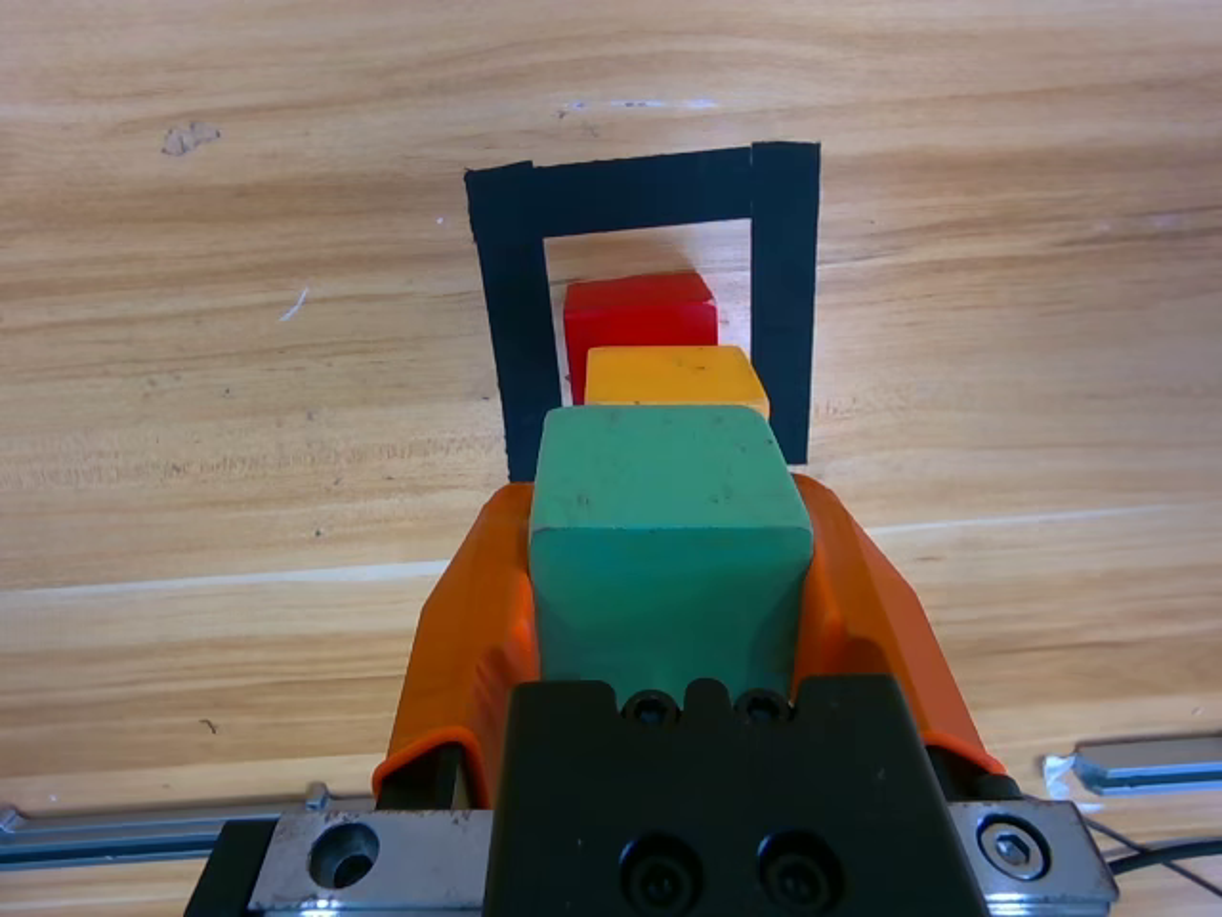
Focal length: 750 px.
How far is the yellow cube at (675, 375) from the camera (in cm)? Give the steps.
True span ≈ 4.1 cm
Opposite edges: (589, 369), (759, 382)
Apparent span = sqrt((759 - 589)^2 + (382 - 369)^2) = 170 px
Depth = focal length * true span / apparent span = 750 * 4.1 / 170 = 18.1 cm
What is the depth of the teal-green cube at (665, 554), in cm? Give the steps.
True span ≈ 3.9 cm
Opposite edges: (529, 554), (810, 554)
Apparent span = 810 - 529 = 281 px
Depth = focal length * true span / apparent span = 750 * 3.9 / 281 = 10.4 cm
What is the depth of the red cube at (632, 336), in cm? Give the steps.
True span ≈ 4.0 cm
Opposite edges: (565, 345), (717, 325)
Apparent span = sqrt((717 - 565)^2 + (345 - 325)^2) = 153 px
Depth = focal length * true span / apparent span = 750 * 4.0 / 153 = 19.6 cm
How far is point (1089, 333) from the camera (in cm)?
23.9
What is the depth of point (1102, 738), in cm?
31.5
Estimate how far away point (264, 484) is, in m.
0.26
